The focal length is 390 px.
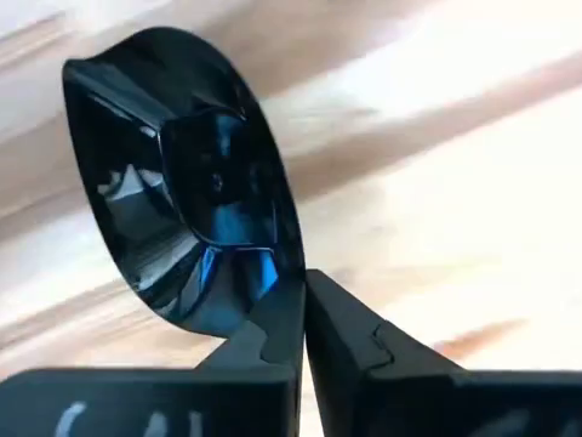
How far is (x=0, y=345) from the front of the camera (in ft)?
0.55

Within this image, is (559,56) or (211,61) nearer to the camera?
(211,61)

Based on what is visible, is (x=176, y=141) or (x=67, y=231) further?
(x=67, y=231)

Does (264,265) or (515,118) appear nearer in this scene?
(264,265)

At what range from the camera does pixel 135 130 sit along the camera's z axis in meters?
0.12

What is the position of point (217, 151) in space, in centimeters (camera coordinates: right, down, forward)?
(-2.2, -2.0, 11.7)

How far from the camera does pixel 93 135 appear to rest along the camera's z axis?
0.12 metres

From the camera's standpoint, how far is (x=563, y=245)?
7.12 inches

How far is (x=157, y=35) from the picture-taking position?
0.12 m

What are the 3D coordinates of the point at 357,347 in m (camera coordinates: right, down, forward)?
(0.011, 0.021, 0.065)

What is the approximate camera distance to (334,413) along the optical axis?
7.5cm

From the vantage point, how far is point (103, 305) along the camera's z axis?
0.546 ft

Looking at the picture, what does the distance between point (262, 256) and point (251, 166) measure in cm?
2.7

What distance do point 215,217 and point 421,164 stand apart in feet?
0.30

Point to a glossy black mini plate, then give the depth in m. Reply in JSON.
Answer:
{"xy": [186, 196], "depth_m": 0.120}

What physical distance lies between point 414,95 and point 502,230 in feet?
0.24

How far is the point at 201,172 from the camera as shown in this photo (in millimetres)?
118

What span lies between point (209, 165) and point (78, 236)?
3.03 inches
